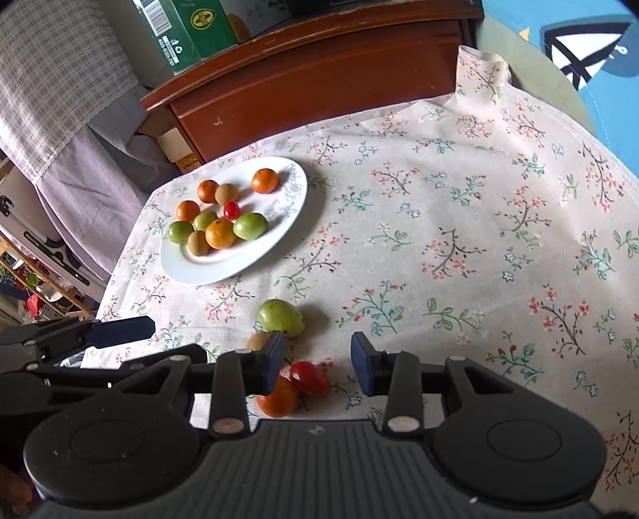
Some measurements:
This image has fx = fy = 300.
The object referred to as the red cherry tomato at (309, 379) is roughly 31 mm long.
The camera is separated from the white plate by 325 mm.
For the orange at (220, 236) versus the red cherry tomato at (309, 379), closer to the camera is the red cherry tomato.
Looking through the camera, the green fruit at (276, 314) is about 221 mm away.
